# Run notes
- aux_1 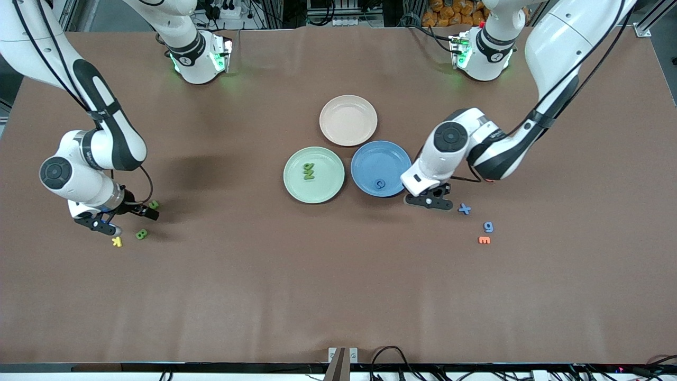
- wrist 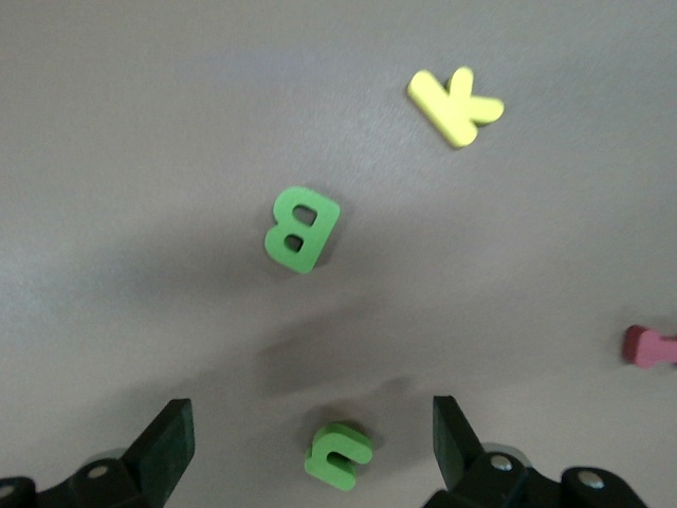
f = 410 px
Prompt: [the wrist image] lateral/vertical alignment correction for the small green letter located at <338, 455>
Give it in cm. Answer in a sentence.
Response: Move 1.0 centimetres right and 3.0 centimetres down.

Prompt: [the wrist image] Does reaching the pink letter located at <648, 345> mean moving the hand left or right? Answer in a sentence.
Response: I'd say right.

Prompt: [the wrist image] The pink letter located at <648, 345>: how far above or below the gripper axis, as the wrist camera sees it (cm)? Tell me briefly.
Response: Around 2.1 centimetres up, I think.

